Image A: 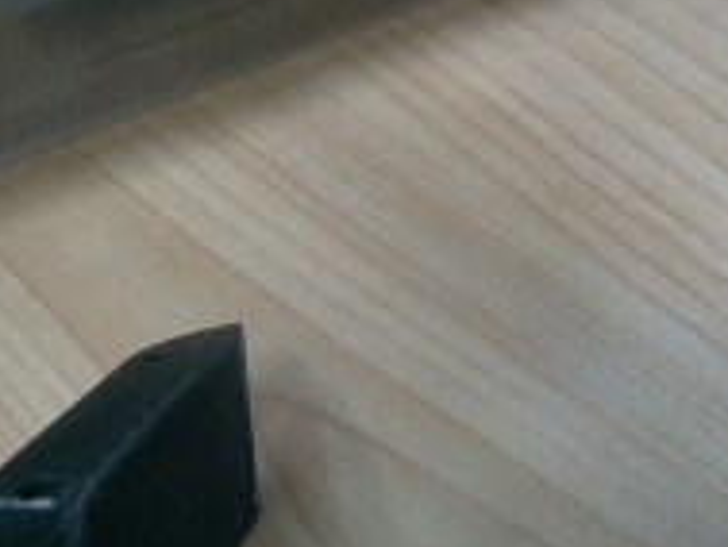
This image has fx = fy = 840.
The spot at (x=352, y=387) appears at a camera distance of 0.11 meters.
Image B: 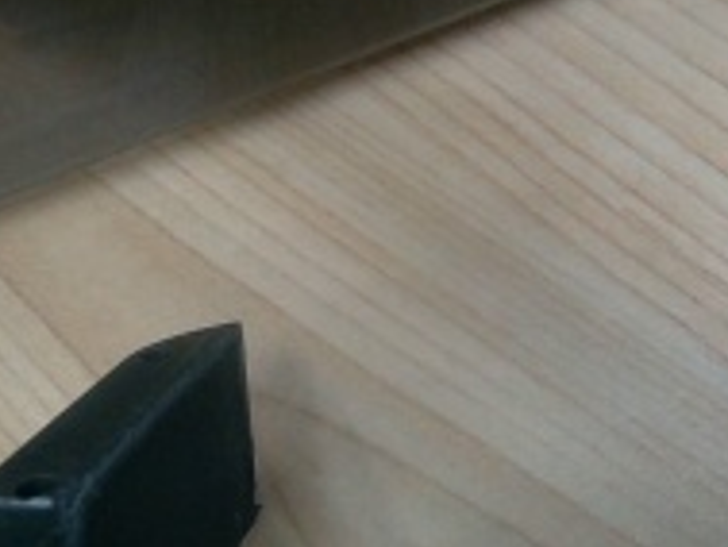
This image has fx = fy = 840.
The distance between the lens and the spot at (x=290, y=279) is 0.12 meters.
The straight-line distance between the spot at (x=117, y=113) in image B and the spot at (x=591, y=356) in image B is 0.08 meters.
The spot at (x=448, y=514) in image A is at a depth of 0.10 meters.
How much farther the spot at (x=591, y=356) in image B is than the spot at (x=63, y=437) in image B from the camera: 0.04 meters.
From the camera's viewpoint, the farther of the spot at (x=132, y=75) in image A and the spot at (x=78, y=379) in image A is the spot at (x=132, y=75) in image A.
